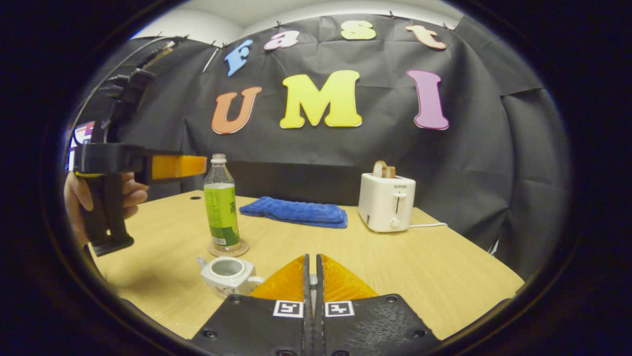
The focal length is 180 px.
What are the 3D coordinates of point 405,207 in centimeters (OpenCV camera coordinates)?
(23.2, 8.5, 39.6)

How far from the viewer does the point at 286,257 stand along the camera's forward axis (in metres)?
0.308

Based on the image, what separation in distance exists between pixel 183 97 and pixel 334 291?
4.530 feet

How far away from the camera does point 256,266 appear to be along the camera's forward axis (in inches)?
10.27

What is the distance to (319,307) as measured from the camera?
6.5cm

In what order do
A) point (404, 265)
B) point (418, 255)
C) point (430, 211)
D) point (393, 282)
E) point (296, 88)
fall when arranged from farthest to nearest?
point (296, 88) → point (430, 211) → point (418, 255) → point (404, 265) → point (393, 282)

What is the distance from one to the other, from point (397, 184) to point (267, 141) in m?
0.562

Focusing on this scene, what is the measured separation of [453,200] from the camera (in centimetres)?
50.6

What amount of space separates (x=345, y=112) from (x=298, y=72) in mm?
358

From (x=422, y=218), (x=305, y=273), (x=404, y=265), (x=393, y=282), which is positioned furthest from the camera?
(x=422, y=218)

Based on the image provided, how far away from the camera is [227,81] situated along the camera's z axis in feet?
2.667

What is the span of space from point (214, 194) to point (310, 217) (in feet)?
1.004

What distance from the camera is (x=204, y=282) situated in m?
0.181

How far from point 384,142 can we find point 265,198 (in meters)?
0.528

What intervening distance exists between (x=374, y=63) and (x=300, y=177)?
0.684 meters

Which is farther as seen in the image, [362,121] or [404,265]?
[362,121]

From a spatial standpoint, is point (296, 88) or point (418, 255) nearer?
point (418, 255)

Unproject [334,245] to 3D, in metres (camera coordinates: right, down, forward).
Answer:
(0.043, 0.176, 0.362)

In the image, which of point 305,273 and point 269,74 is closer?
point 305,273

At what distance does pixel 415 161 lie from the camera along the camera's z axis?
566 millimetres

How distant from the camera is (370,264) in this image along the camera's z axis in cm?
27.5

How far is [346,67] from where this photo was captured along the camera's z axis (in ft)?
2.036

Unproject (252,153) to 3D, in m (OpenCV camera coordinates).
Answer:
(-0.287, -0.125, 0.734)
